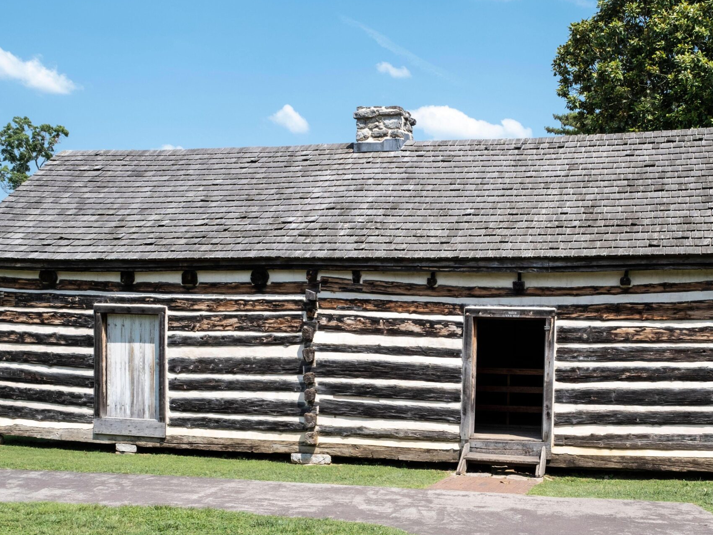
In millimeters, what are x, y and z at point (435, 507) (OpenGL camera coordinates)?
(785, -2370, -8569)

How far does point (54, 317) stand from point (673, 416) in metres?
8.79

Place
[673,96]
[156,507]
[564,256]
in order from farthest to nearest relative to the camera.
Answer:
[673,96]
[564,256]
[156,507]

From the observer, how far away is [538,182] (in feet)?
41.6

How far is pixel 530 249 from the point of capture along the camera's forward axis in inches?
432

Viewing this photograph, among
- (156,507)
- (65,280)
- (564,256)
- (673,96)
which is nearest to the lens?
(156,507)

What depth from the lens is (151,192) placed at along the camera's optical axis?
14356mm

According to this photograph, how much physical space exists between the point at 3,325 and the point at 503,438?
25.1 feet

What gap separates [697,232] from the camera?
10705mm

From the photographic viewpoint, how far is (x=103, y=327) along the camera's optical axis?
41.9 feet

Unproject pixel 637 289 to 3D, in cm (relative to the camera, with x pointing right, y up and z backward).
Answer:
(352, -27, -1080)

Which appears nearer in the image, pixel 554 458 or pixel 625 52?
pixel 554 458

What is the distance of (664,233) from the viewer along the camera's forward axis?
35.6 feet

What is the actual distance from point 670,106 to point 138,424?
13.3 metres

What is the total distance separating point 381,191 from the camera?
13125mm

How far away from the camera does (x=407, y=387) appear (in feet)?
37.7

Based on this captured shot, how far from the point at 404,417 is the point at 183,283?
3.66 m

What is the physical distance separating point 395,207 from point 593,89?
9.58 metres

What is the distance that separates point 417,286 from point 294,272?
1712mm

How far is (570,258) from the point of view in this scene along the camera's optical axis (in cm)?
1075

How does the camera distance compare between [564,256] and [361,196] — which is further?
[361,196]

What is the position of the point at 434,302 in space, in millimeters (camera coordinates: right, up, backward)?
(1028, -455, -11429)

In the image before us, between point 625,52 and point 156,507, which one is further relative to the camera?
point 625,52
